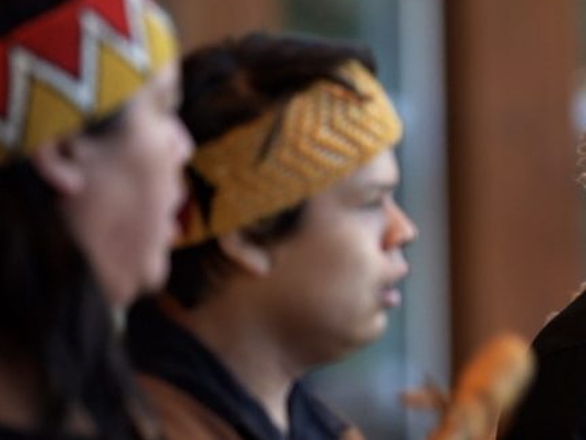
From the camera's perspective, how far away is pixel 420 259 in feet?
39.9

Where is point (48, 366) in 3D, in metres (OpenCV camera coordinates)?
(-0.21, 0.13, 3.79)

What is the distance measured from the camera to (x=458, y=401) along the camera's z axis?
3650 mm

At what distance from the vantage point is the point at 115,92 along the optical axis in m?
3.83

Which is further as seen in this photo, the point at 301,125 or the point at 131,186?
the point at 301,125

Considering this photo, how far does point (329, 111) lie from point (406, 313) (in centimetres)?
767

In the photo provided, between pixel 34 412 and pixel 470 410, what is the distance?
0.43m

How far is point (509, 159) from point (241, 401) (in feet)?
23.7

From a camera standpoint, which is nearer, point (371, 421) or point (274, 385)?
point (274, 385)

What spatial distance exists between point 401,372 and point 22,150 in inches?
330

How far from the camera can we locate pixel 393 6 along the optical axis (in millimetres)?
12190

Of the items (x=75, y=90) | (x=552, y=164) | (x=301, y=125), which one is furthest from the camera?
(x=552, y=164)

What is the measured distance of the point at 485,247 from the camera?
11.8 m

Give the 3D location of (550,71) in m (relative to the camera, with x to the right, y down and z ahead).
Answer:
(0.69, -0.40, 11.79)

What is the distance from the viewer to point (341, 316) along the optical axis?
4.62 meters

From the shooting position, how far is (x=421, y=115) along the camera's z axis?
39.6 feet

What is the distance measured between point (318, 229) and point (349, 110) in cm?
13

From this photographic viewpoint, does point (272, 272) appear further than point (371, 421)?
No

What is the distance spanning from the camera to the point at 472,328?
11.8m

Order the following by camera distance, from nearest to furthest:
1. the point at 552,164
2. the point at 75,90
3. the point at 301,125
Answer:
the point at 75,90, the point at 301,125, the point at 552,164

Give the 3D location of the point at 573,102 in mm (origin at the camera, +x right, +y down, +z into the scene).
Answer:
(758, -319, 11861)

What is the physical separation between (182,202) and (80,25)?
2.43 feet

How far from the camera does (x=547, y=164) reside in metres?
11.8
